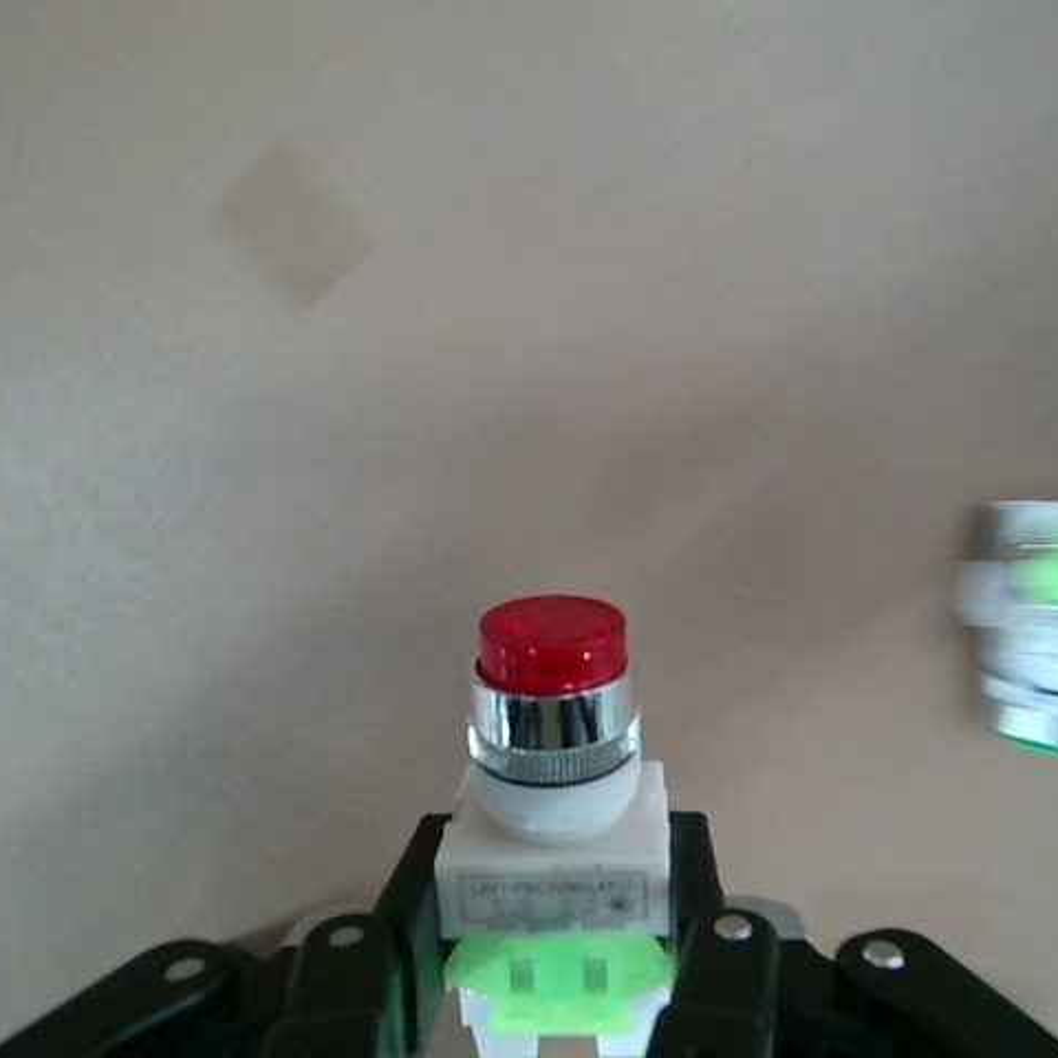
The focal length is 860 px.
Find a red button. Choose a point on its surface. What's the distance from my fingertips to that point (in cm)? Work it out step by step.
Where the fingertips would meet: pixel (563, 861), depth ≈ 16.4 cm
Red button: pixel (545, 644), depth ≈ 13.0 cm
Forward = object depth - fingertip depth = 13.0 - 16.4 = -3.4 cm
Right of the fingertips ≈ -0.1 cm
Down from the fingertips ≈ -4.6 cm
Distance = √(forward² + right² + down²) = √((-3.4)² + (-0.1)² + (-4.6)²) = 5.7 cm
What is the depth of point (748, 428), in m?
0.204
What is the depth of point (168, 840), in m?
0.237
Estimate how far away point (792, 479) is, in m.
0.209
